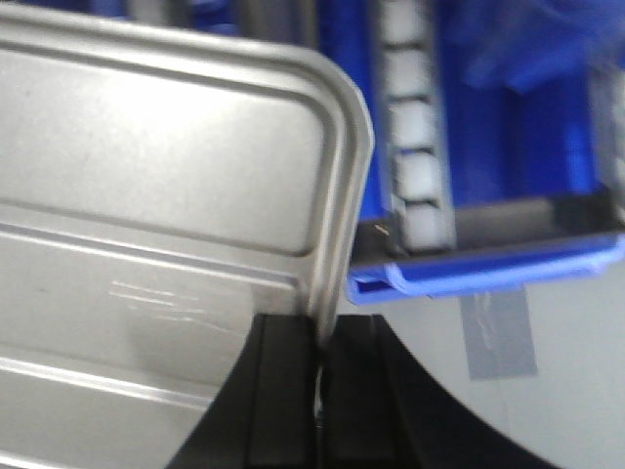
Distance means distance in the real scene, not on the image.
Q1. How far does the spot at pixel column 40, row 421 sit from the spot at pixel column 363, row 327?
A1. Just about 10.1 cm.

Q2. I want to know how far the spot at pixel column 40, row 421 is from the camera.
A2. I'd estimate 13.8 cm.

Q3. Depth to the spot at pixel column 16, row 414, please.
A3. About 14.1 cm.

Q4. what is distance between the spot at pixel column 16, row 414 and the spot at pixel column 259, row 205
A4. Straight line: 10.0 cm.

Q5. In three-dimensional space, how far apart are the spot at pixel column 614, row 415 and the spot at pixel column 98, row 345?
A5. The distance is about 109.5 cm.

